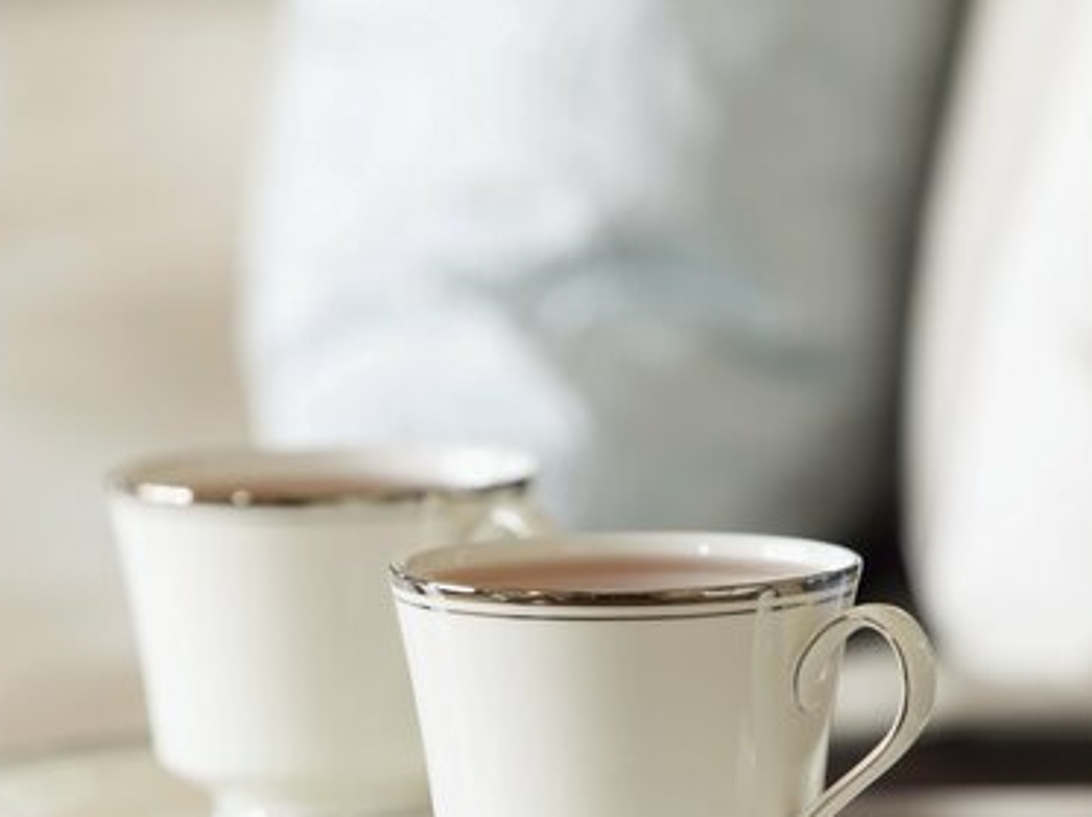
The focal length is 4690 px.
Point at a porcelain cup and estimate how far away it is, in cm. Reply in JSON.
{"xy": [639, 739], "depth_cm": 78.5}
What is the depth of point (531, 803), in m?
0.791
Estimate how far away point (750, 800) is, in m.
0.796
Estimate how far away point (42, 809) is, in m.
0.986
